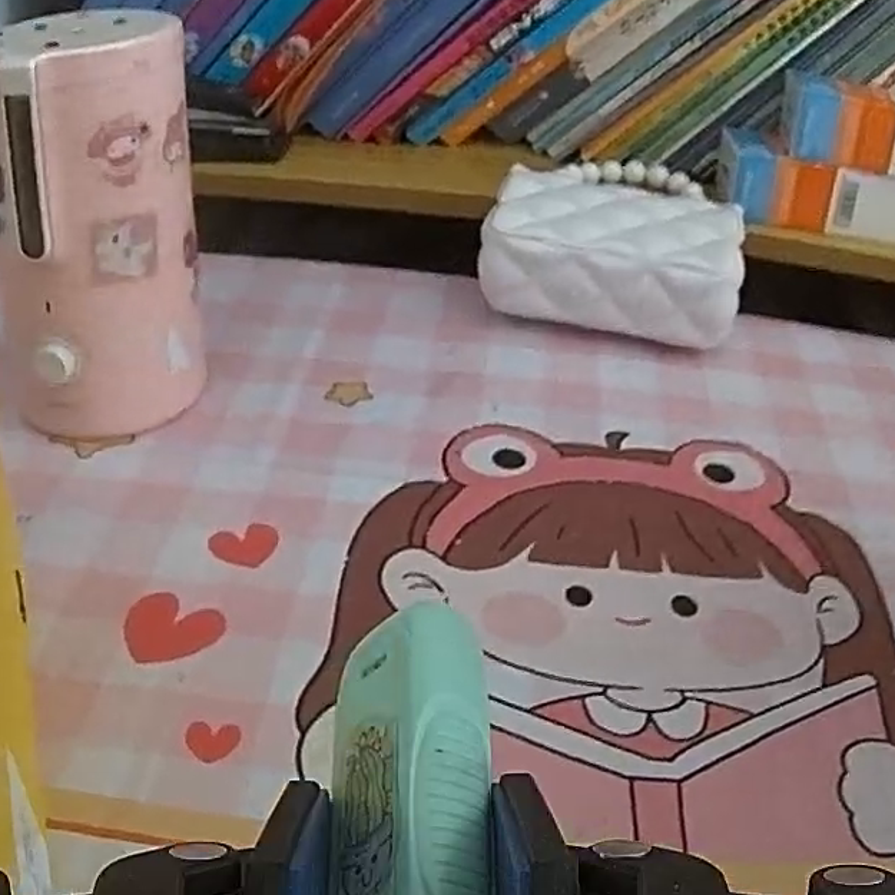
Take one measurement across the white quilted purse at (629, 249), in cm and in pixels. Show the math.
Real size ~ 12.3 cm
Edge pixels: (483, 223), (744, 271)
Size in pixels = sqrt((744 - 483)**2 + (271 - 223)**2) = 265 px
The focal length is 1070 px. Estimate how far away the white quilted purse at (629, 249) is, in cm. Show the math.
Distance = focal length * real size / size in pixels = 1070 * 12.3 / 265 = 49.7 cm
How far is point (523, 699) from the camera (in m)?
0.328
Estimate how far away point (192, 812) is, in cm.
28.8
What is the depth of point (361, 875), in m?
0.129
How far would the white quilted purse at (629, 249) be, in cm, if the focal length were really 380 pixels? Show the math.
Distance = focal length * real size / size in pixels = 380 * 12.3 / 265 = 17.6 cm
